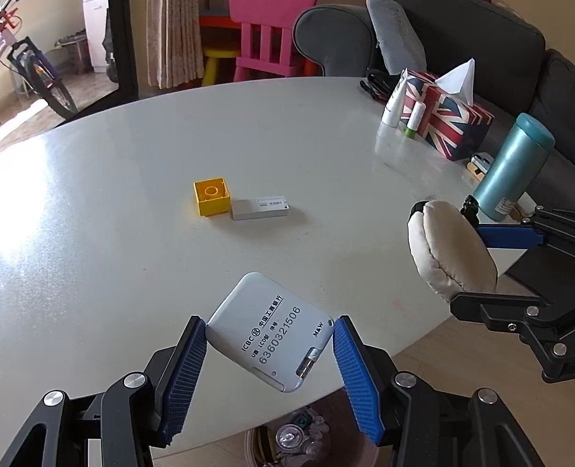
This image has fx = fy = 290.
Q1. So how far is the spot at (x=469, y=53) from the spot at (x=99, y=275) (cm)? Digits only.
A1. 132.7

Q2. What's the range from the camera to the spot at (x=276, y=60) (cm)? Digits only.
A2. 110.1

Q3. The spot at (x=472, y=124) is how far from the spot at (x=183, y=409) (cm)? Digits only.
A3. 51.5

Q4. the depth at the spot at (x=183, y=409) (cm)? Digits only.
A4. 7.8

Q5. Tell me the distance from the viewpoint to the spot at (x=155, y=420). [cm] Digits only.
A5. 6.2

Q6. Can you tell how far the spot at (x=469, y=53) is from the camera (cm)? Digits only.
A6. 82.1

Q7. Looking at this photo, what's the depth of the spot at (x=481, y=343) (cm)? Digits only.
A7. 71.2

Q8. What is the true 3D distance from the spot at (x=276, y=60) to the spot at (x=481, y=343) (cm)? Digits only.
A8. 131.7

